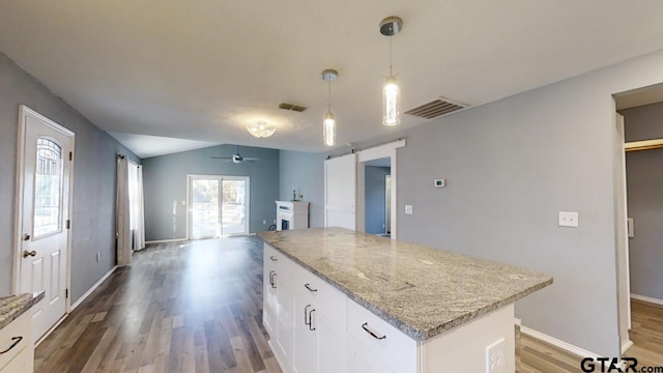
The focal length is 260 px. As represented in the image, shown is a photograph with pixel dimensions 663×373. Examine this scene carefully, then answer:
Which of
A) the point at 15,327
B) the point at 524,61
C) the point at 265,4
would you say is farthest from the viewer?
the point at 524,61

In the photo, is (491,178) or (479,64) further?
(491,178)

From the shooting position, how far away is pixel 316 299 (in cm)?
147

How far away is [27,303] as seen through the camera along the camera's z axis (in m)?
1.06

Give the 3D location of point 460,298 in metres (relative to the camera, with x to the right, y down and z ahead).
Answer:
(0.51, 0.45, 1.05)

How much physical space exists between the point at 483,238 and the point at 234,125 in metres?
3.36

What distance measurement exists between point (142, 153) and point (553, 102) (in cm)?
813

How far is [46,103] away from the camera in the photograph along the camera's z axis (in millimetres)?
2385

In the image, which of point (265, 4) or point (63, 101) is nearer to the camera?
point (265, 4)

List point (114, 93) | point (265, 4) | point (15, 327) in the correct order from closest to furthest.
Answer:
1. point (15, 327)
2. point (265, 4)
3. point (114, 93)

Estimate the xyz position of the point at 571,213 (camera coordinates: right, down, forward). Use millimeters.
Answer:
(1976, 226, 2170)

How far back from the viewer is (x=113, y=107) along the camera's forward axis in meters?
2.85

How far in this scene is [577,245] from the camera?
2.14m

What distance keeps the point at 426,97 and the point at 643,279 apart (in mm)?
3369

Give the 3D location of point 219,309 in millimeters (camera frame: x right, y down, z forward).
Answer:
(-1300, 1419, 3045)

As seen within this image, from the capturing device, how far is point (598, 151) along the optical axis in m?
2.03

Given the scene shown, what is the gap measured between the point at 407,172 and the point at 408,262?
239 centimetres

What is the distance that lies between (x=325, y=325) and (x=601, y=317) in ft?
7.21

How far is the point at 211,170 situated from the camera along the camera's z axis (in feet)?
27.0

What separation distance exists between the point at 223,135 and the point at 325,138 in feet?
8.70

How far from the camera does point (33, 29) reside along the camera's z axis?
1538 mm

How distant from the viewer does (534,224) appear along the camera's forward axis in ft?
7.88

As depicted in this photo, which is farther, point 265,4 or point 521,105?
point 521,105
